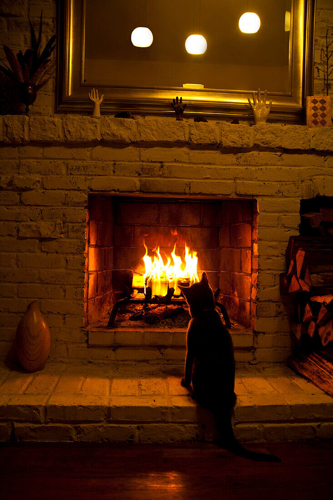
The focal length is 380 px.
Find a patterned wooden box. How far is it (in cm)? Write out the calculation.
Position in the image: (318, 111)
Opposite edges: (318, 95), (319, 126)
Span in pixels = sqrt((319 - 318)**2 + (126 - 95)**2) = 31 px
True span ~ 13.8 cm
Depth = focal length * true span / span in pixels = 380 * 13.8 / 31 = 169.2 cm
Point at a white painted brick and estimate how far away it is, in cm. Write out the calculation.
Position in the image: (106, 433)
Opposite edges: (75, 432), (138, 433)
Span in pixels = sqrt((138 - 75)**2 + (433 - 432)**2) = 63 px
True span ~ 21.2 cm
Depth = focal length * true span / span in pixels = 380 * 21.2 / 63 = 127.9 cm
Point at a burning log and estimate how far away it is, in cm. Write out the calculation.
Position in the image: (156, 315)
Opposite edges: (130, 319), (184, 310)
Span in pixels = sqrt((184 - 130)**2 + (319 - 310)**2) = 55 px
True span ~ 26.0 cm
Depth = focal length * true span / span in pixels = 380 * 26.0 / 55 = 179.6 cm
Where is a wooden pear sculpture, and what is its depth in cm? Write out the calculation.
Position in the image: (33, 339)
Opposite edges: (32, 371), (33, 300)
Span in pixels = sqrt((33 - 32)**2 + (371 - 300)**2) = 71 px
True span ~ 27.8 cm
Depth = focal length * true span / span in pixels = 380 * 27.8 / 71 = 148.8 cm
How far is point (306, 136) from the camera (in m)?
1.638
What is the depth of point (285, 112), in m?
1.856
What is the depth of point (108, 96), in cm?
181.2
